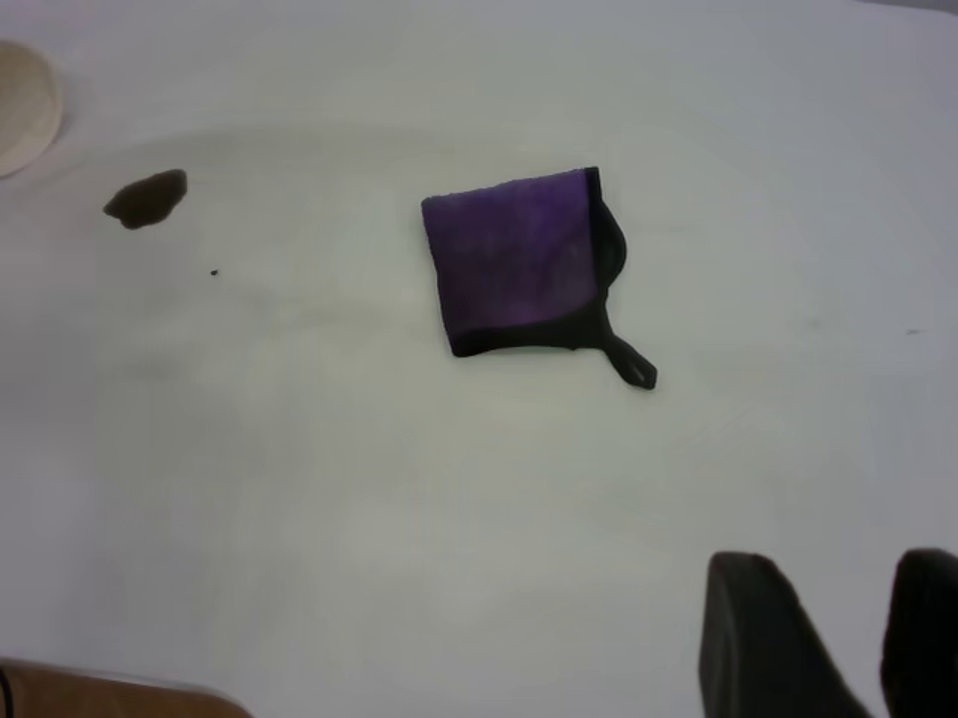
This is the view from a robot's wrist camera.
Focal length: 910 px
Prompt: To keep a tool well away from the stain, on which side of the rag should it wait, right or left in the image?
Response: right

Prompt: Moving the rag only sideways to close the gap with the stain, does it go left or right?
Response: left

